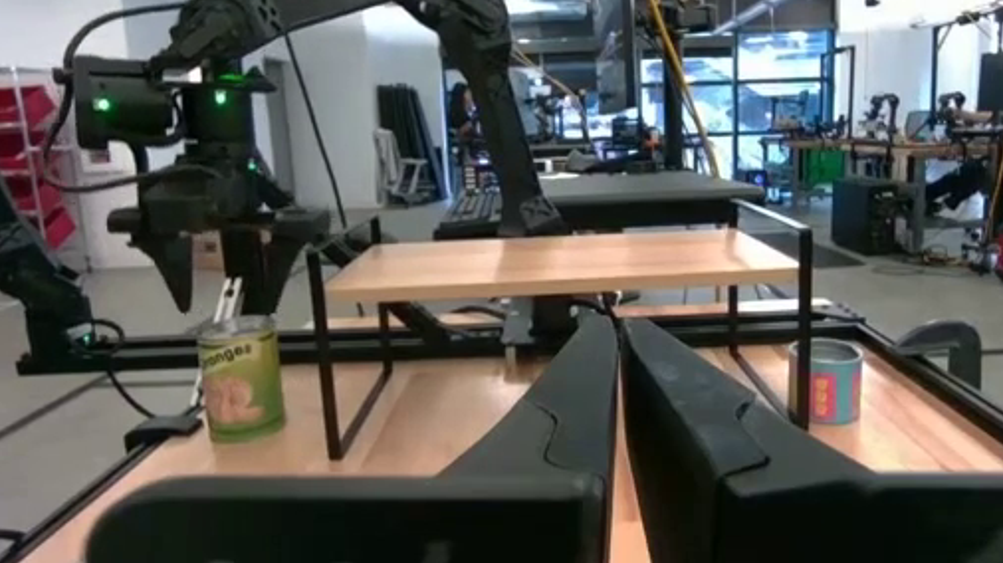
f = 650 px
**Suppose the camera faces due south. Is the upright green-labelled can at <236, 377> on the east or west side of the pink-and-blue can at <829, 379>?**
east

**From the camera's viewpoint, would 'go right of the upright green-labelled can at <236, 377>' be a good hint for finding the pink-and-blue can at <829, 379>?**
yes

